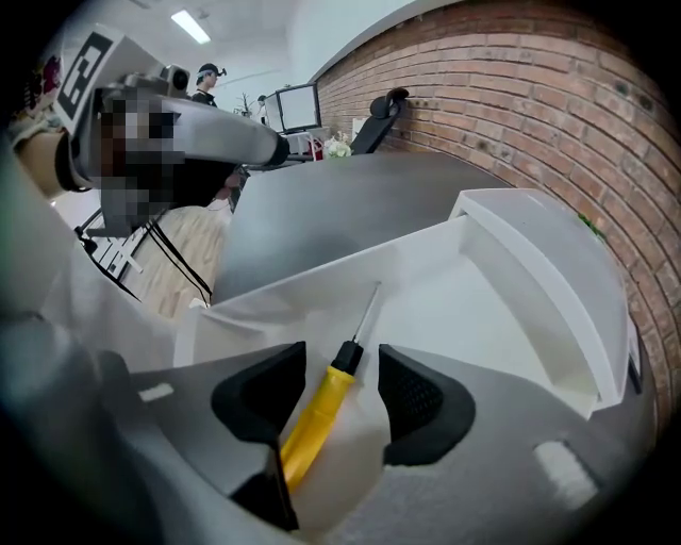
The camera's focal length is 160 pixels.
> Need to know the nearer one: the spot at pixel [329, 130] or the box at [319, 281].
The box at [319, 281].
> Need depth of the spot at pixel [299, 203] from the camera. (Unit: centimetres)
27.8 centimetres.
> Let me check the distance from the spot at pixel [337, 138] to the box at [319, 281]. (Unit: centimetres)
102.6 centimetres.
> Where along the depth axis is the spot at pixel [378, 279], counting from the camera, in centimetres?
12.4 centimetres.
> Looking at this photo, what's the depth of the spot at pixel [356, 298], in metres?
0.131 metres.
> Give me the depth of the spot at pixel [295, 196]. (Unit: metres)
0.300 metres.
